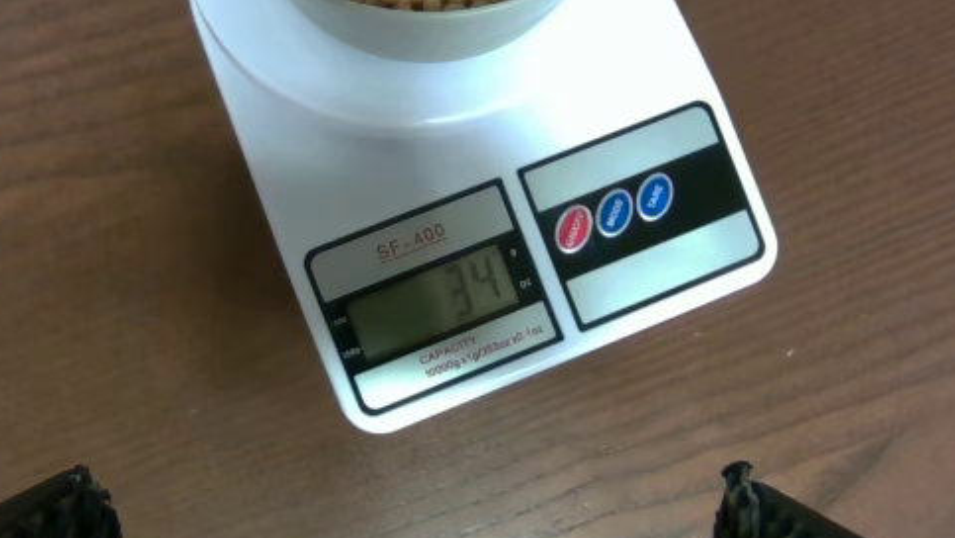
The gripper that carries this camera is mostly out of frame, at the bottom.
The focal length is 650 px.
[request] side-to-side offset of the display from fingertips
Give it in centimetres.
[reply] 1.3 to the right
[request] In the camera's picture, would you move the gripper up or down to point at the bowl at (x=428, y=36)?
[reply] up
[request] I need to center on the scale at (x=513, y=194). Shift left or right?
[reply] right
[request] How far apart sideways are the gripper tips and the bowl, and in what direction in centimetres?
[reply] 0.3 to the right
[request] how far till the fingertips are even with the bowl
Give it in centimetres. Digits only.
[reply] 10.2
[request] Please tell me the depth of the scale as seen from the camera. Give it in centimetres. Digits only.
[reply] 20.5
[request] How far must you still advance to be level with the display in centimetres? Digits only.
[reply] 11.1
